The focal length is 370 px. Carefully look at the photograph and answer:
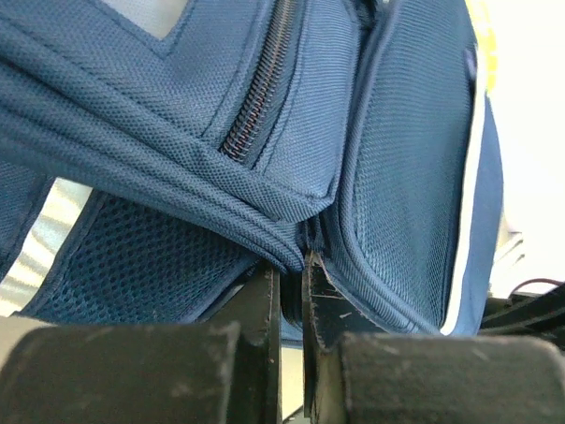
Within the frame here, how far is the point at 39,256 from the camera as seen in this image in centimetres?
10.3

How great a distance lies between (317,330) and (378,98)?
10.2cm

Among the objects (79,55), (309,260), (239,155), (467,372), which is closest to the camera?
(467,372)

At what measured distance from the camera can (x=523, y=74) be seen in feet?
2.099

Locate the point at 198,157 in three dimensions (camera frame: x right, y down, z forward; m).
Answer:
(-0.021, -0.014, 0.093)

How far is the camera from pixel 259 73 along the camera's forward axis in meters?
0.105

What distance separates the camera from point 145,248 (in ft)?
0.364

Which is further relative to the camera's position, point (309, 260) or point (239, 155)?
point (309, 260)

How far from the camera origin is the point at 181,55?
0.308ft

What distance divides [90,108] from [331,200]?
0.071 metres

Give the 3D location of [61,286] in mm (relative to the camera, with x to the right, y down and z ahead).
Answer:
(-66, 22, 109)

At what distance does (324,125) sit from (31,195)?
0.087 m

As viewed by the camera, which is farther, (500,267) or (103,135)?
(500,267)

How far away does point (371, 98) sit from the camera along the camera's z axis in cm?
13.9

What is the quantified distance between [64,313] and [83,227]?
2.9 cm

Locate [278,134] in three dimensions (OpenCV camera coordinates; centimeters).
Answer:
(-0.1, -2.2, 10.5)

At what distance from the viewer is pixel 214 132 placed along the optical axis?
0.314 ft

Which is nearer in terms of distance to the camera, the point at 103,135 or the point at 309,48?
the point at 103,135

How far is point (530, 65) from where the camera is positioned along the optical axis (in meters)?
0.629

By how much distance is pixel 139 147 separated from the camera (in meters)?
0.088

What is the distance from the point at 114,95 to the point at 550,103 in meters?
0.755

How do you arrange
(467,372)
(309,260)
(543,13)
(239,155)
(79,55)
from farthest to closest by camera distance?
(543,13), (309,260), (239,155), (79,55), (467,372)

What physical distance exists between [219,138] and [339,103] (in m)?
0.049
